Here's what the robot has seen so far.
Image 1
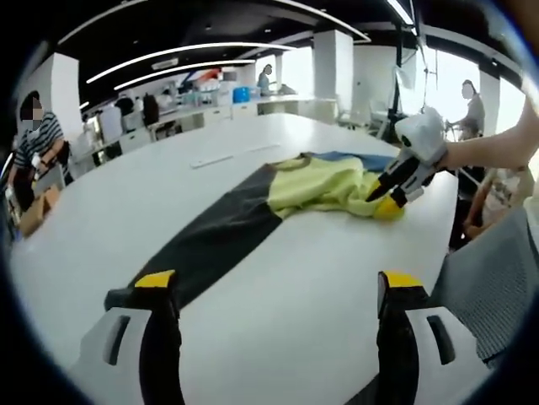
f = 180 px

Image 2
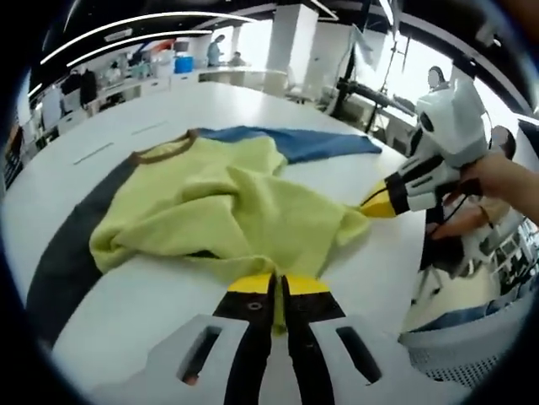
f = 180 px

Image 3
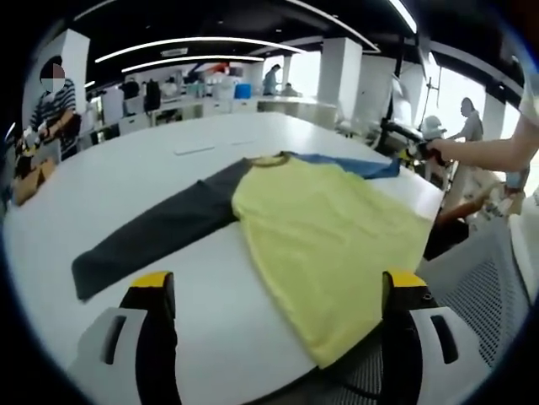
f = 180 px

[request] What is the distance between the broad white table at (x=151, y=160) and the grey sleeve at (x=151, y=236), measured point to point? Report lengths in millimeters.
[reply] 327 millimetres
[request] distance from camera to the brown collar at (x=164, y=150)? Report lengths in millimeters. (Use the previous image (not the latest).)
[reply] 252 millimetres
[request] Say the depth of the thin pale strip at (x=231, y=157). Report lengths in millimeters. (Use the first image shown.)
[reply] 512 millimetres
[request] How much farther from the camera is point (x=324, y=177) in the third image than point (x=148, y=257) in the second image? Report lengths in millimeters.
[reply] 278 millimetres
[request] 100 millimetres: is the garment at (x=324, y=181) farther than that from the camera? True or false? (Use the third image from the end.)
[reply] True
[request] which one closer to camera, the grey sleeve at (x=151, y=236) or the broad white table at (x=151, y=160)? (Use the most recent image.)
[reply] The grey sleeve
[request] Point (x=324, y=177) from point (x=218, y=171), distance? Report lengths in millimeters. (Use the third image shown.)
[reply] 247 millimetres
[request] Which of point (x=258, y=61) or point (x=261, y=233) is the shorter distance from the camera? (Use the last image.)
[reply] Point (x=261, y=233)
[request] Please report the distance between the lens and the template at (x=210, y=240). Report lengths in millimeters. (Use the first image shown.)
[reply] 253 millimetres
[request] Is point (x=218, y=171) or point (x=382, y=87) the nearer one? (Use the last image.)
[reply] Point (x=218, y=171)
